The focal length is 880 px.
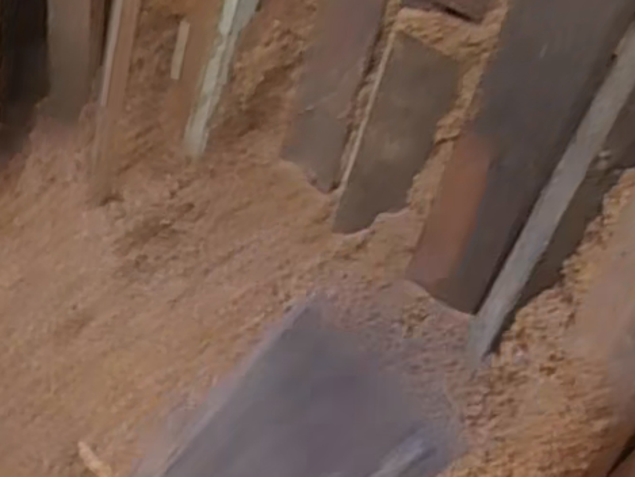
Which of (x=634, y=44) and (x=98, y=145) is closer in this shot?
(x=634, y=44)

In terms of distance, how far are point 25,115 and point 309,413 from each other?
58.41 inches

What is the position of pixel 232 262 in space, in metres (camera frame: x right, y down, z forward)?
(-0.126, 0.035, 1.317)

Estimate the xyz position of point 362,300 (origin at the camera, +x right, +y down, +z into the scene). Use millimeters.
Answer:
(59, 82, 1174)

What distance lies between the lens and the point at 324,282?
1214 mm

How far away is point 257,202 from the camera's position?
4.268 ft

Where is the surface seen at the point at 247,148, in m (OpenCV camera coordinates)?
(-0.102, -0.130, 1.282)

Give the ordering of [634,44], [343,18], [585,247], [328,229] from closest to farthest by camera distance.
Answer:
[634,44] < [585,247] < [343,18] < [328,229]

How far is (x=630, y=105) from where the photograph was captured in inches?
32.48

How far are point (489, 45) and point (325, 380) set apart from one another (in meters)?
0.746

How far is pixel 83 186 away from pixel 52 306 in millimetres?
191

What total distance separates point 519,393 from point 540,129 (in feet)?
0.999

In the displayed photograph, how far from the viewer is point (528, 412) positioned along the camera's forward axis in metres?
0.998

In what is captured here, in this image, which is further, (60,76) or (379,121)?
(60,76)

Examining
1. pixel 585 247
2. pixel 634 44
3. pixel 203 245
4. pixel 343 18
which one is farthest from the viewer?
pixel 203 245

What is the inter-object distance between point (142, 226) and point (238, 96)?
0.266m

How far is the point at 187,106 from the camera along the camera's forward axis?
4.243 ft

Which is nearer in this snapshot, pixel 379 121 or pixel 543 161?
pixel 543 161

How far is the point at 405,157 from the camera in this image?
107.7 centimetres

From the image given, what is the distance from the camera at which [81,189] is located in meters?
1.388

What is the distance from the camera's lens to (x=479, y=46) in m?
0.968

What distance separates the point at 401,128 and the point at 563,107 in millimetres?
224

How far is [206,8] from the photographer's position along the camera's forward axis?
1182mm
